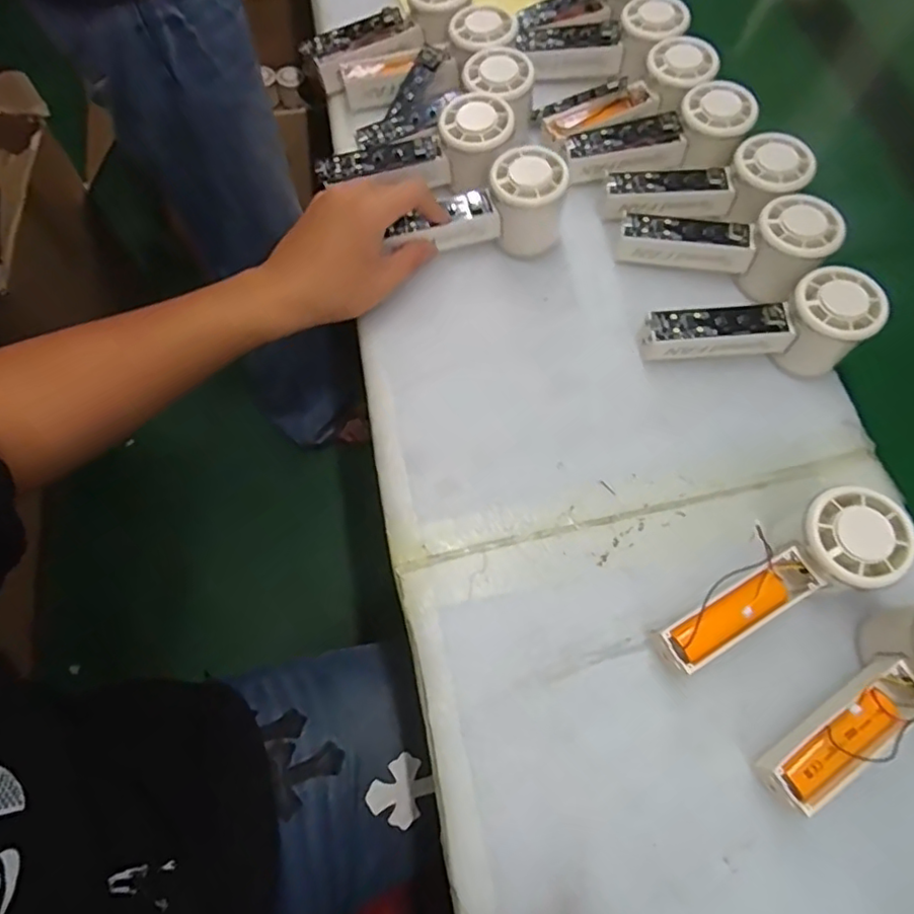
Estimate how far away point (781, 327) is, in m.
0.395
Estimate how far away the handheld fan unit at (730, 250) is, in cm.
45.3
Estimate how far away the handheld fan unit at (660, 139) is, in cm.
48.4
